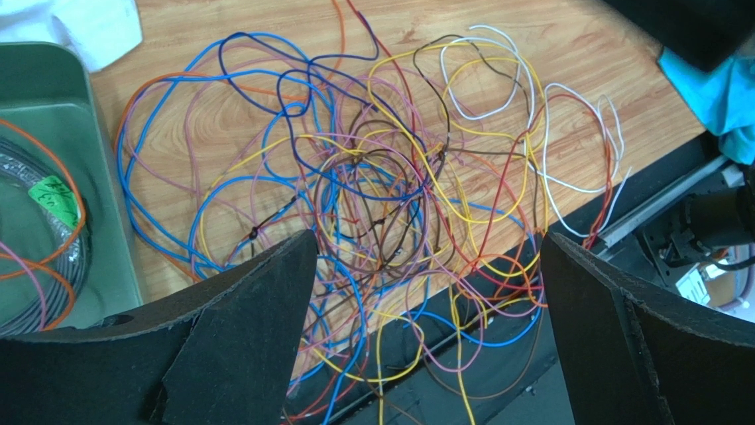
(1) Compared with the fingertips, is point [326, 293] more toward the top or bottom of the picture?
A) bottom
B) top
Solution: A
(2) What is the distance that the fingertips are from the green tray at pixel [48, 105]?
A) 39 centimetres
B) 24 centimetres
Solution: B
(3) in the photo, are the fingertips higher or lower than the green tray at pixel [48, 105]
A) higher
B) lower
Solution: B
